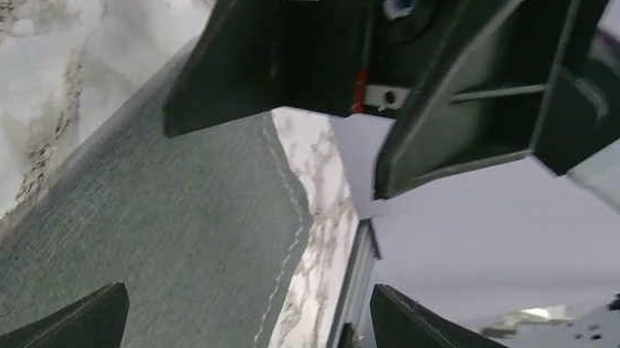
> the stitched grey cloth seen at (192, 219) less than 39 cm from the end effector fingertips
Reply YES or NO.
YES
